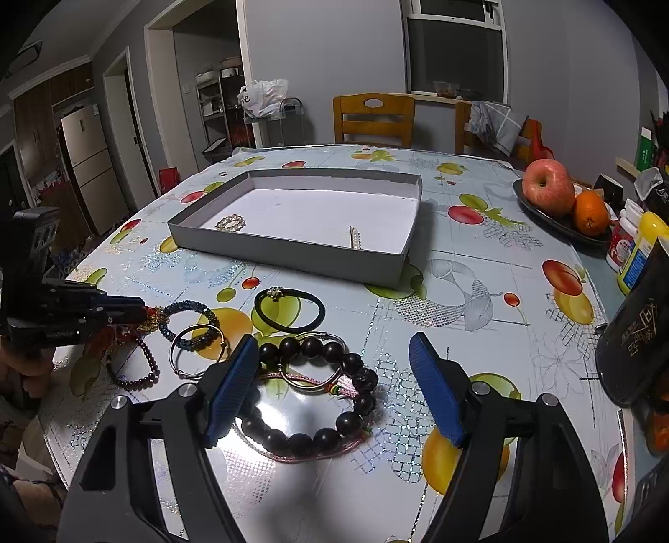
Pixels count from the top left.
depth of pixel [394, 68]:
953 millimeters
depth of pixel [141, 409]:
63 millimeters
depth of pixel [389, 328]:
185 millimeters
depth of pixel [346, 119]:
1182 millimeters
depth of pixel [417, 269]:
234 millimeters
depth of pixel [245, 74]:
1194 millimeters
